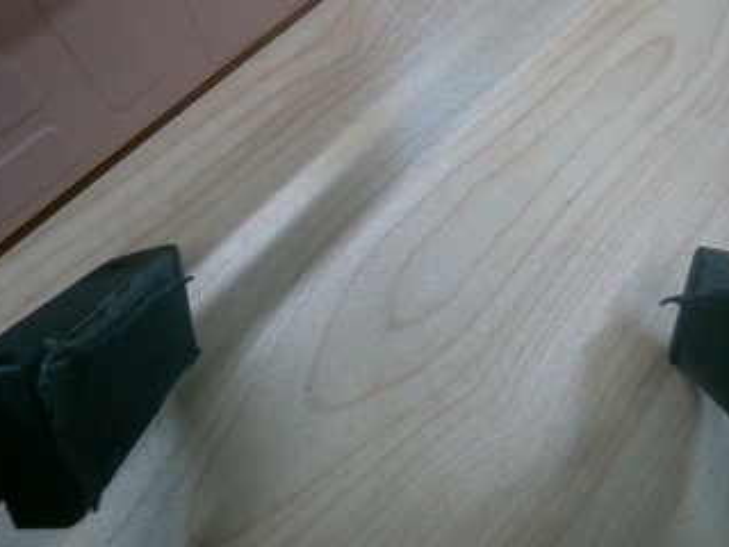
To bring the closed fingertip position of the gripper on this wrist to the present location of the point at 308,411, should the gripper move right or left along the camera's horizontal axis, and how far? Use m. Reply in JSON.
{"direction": "left", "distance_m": 0.027}

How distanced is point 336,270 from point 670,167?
8.1 centimetres

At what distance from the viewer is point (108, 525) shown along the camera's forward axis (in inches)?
3.46

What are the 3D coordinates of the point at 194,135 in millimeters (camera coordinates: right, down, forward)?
(-40, -33, 119)

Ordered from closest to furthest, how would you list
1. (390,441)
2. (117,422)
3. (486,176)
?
(117,422) < (390,441) < (486,176)

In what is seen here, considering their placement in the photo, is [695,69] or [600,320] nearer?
[600,320]

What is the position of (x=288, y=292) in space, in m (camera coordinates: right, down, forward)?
(-0.016, 0.004, 0.103)

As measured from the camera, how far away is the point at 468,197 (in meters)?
0.110

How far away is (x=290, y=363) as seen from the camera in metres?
0.097

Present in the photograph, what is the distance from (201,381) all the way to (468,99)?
0.291 ft

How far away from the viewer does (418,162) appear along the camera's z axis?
0.114m

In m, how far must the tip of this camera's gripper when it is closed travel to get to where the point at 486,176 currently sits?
0.027

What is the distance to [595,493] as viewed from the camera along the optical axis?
8.6cm

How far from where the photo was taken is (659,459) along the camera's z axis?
87 mm

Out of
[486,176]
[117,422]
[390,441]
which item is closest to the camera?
[117,422]

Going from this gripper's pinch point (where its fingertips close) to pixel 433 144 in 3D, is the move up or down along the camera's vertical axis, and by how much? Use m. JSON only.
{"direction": "up", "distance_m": 0.032}

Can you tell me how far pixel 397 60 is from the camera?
0.413ft

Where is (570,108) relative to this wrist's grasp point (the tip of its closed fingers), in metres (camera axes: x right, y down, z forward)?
(0.034, -0.043, 0.008)

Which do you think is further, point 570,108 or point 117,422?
point 570,108

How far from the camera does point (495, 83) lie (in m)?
0.122

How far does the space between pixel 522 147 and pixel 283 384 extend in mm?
76

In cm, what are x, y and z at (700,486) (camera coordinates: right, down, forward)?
(6.1, 3.9, 8.5)

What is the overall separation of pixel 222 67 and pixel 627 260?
10.5cm

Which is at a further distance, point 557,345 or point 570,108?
point 570,108

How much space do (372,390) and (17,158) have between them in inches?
3.14

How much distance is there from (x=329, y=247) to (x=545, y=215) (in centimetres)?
4.8

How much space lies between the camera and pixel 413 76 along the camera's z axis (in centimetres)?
12.4
